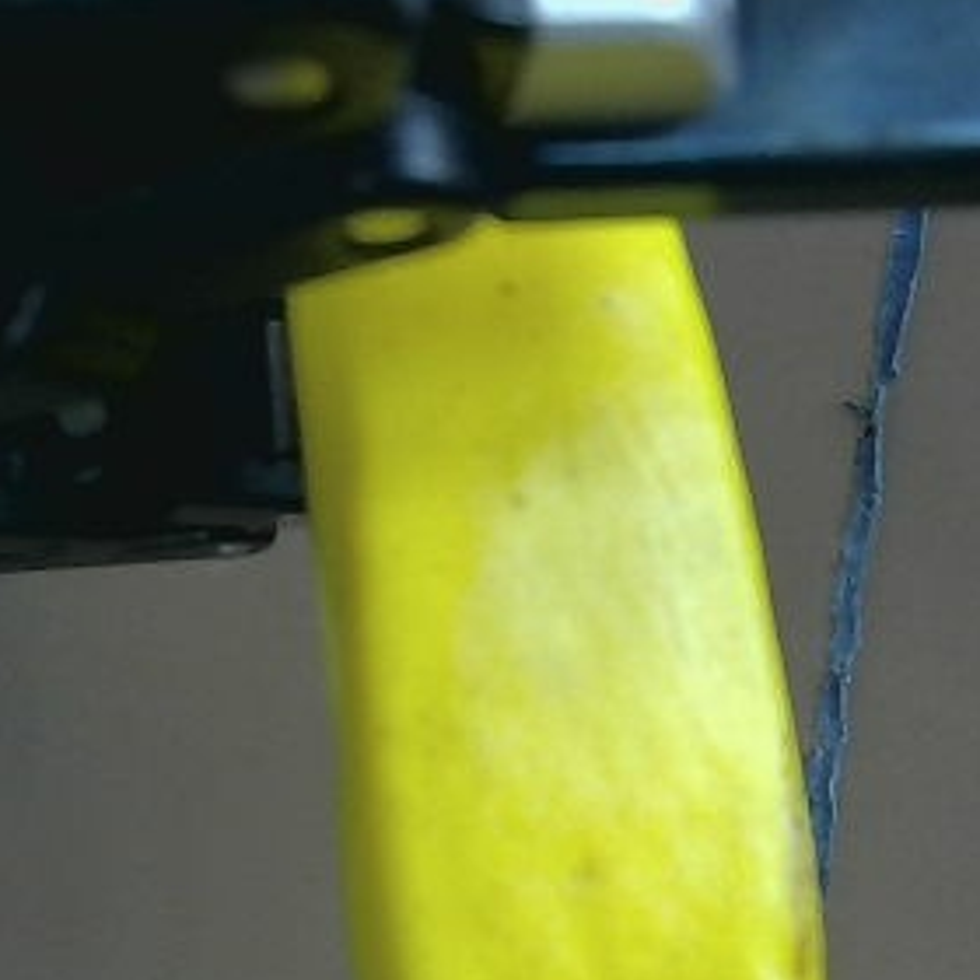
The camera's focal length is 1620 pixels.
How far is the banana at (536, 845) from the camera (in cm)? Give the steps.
Actual size ≈ 3.2 cm
Opposite edges: (347, 864), (807, 819)
Size in pixels = √((807 − 347)² + (864 − 819)²) = 462 px
Distance = focal length × actual size ÷ size in pixels = 1620 × 3.2 ÷ 462 = 11.2 cm
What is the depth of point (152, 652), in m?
0.477
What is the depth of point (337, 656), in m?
0.114
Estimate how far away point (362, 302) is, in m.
0.112
